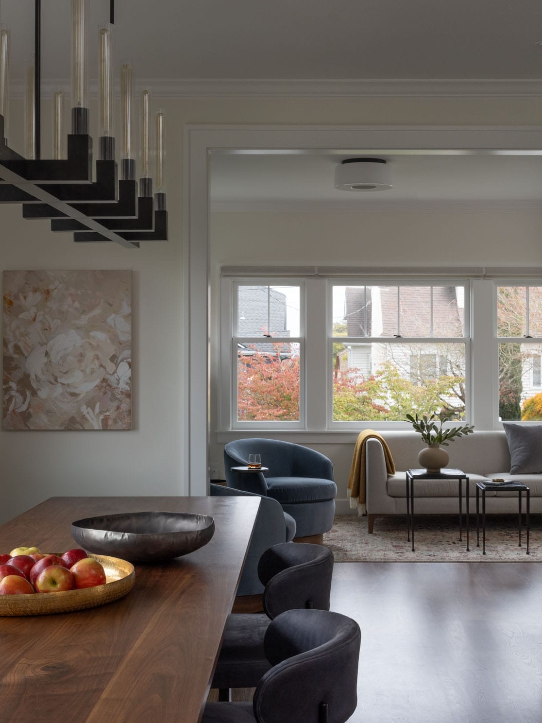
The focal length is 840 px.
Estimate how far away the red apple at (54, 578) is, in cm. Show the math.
Edge pixels: (34, 579), (74, 579)
True span ≈ 8.6 cm
Span in pixels = 74 − 34 = 40 px
Distance from the camera = focal length × true span / span in pixels = 840 × 8.6 / 40 = 180.6 cm
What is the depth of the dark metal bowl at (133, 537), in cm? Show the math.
Edge pixels: (71, 533), (213, 533)
True span ≈ 37.1 cm
Span in pixels = 213 − 71 = 142 px
Distance from the camera = focal length × true span / span in pixels = 840 × 37.1 / 142 = 219.5 cm
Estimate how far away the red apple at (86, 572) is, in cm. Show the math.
Edge pixels: (73, 576), (103, 568)
True span ≈ 7.0 cm
Span in pixels = √((103 − 73)² + (576 − 568)²) = 31 px
Distance from the camera = focal length × true span / span in pixels = 840 × 7.0 / 31 = 189.7 cm
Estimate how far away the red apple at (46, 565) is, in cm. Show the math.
Edge pixels: (60, 557), (34, 587)
True span ≈ 8.7 cm
Span in pixels = √((60 − 34)² + (587 − 557)²) = 40 px
Distance from the camera = focal length × true span / span in pixels = 840 × 8.7 / 40 = 182.7 cm
